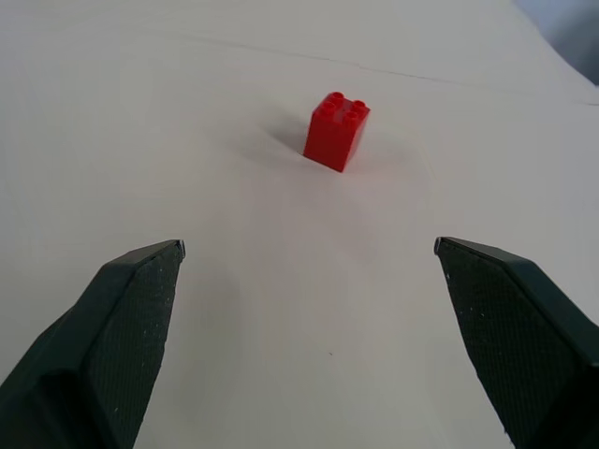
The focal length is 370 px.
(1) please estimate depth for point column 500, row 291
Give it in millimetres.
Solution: 73 mm.
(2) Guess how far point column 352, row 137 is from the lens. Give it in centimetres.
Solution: 23.0 cm.
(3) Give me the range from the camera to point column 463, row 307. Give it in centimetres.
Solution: 8.9 cm.
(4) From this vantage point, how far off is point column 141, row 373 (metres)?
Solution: 0.073 m.
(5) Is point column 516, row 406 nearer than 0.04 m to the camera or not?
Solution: No.
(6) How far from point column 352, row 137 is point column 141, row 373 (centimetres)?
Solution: 19.0 cm.
